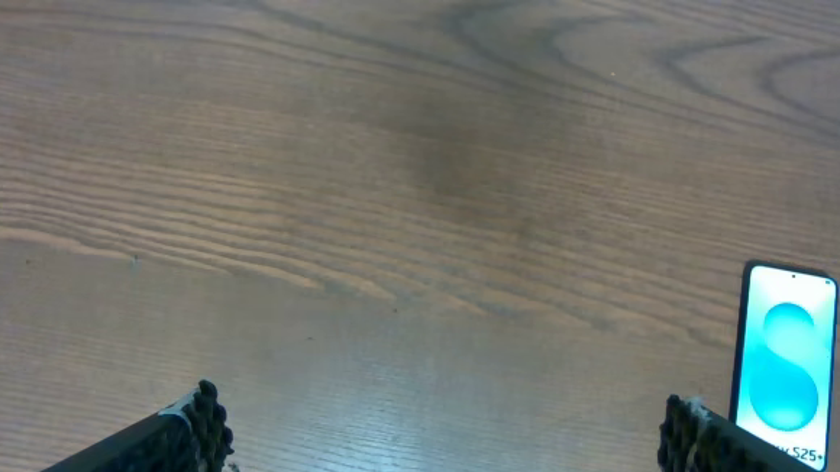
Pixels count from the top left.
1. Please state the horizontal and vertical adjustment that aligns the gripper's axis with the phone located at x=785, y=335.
Right by 27.6 cm; down by 14.9 cm
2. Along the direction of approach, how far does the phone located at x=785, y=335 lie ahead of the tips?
24.4 cm
